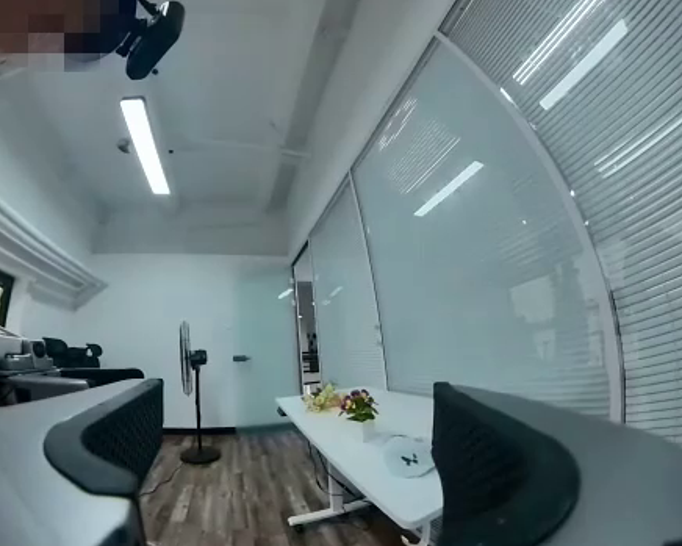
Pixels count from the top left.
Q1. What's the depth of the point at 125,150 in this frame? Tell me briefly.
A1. Roughly 1.45 meters from the viewpoint.

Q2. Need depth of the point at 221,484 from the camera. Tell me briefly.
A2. Approximately 1.33 meters.

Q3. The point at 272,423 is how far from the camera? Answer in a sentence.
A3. That's 2.64 meters.

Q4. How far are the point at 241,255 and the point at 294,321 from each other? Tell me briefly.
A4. Just about 1.23 meters.

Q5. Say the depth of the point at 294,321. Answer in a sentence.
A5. It's roughly 3.21 meters from the lens.

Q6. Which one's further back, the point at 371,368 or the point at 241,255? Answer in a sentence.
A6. That's the point at 241,255.

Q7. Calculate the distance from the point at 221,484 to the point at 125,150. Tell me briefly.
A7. Approximately 3.03 meters.

